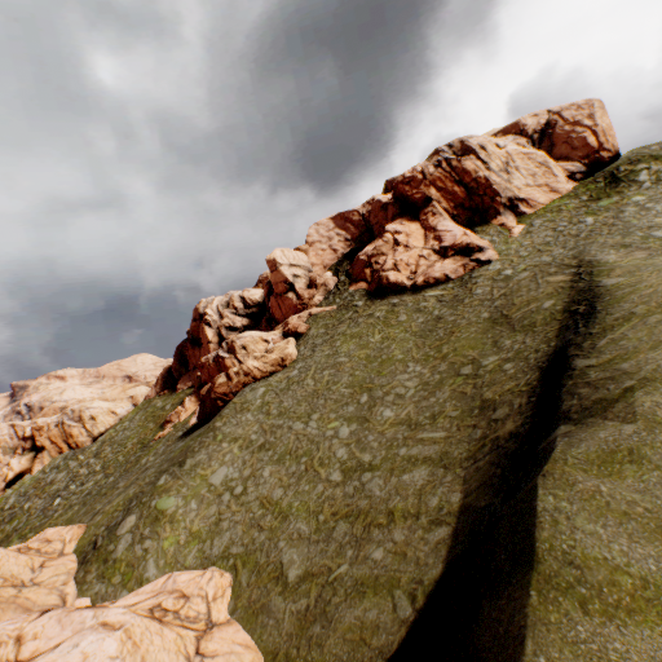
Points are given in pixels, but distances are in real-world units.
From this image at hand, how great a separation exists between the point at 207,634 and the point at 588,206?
45.3 meters

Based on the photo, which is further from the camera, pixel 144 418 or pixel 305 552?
pixel 144 418

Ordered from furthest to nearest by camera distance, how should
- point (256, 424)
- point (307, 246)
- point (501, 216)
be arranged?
point (307, 246) → point (501, 216) → point (256, 424)

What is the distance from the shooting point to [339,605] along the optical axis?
15.4 meters

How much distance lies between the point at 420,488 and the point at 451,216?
35.2m

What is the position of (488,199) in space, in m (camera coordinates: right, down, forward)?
(16.78, -14.03, 45.82)

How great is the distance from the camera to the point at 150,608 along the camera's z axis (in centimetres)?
1676

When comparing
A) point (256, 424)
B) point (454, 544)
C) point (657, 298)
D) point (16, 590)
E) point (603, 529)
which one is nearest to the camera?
point (603, 529)

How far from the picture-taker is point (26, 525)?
4152 centimetres

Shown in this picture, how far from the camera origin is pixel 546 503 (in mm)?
10168

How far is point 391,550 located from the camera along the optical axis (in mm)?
16632

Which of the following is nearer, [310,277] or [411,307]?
[411,307]

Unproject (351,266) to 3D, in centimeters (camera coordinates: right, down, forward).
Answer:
(222, -738, 4873)

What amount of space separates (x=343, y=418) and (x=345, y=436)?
2.02 metres

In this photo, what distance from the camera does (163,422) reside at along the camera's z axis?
4999cm

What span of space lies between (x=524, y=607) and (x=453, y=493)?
921 cm

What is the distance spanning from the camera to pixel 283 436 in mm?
28420

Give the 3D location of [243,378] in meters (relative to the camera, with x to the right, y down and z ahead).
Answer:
(-7.94, 4.30, 36.82)

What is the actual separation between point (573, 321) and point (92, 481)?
47.6 meters

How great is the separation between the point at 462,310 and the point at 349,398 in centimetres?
1206

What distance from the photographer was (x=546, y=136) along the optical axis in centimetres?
5050

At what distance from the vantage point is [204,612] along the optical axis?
58.3 feet
